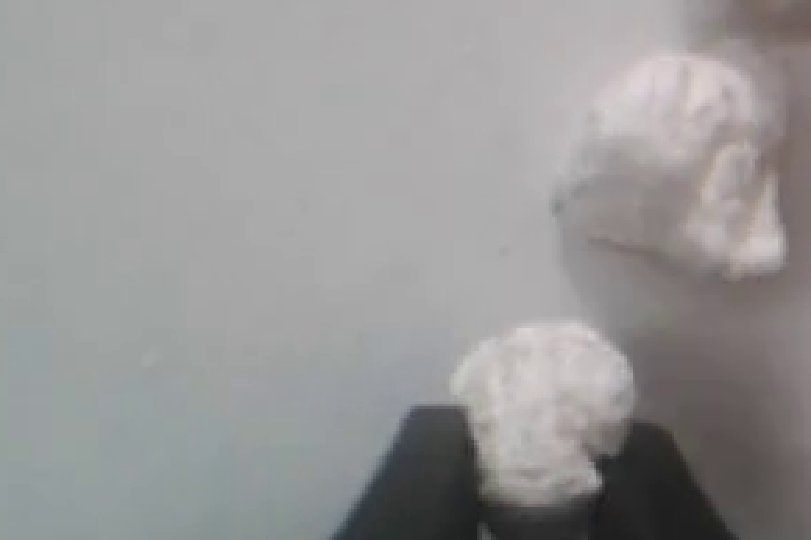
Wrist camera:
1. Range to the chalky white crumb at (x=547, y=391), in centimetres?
about 11.1 centimetres
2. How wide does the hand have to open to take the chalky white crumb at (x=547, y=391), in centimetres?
about 1.4 centimetres
